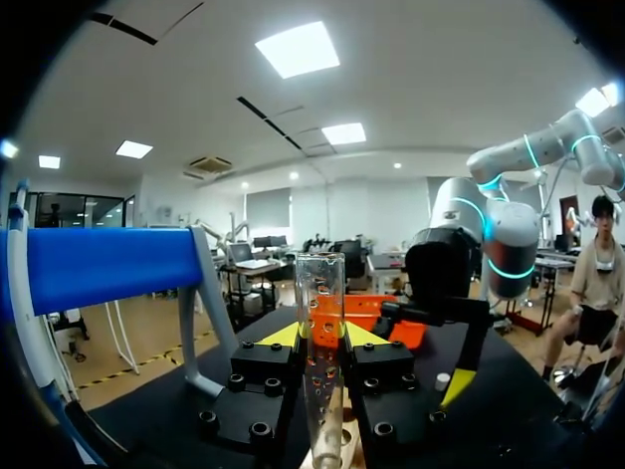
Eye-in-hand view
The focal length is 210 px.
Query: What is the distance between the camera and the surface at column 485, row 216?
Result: 10 in
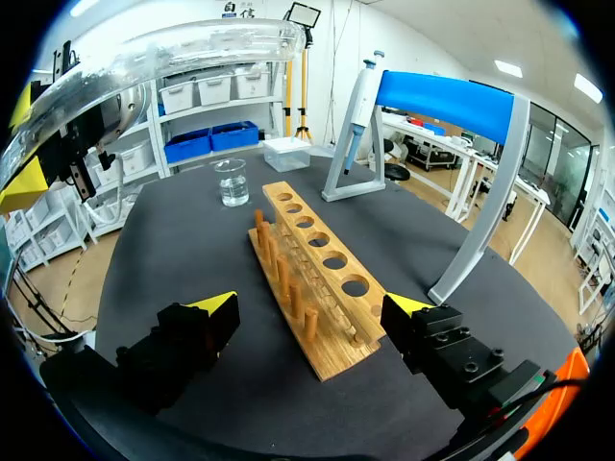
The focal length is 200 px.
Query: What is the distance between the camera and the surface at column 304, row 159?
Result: 22 in
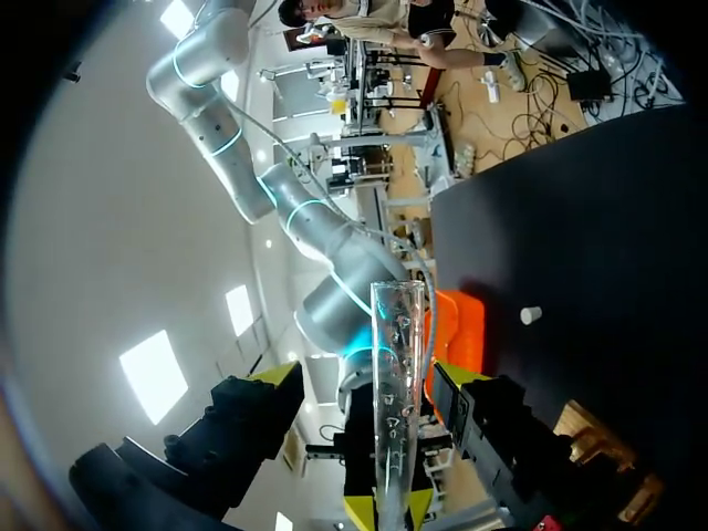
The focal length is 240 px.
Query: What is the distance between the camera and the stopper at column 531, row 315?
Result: 10 in
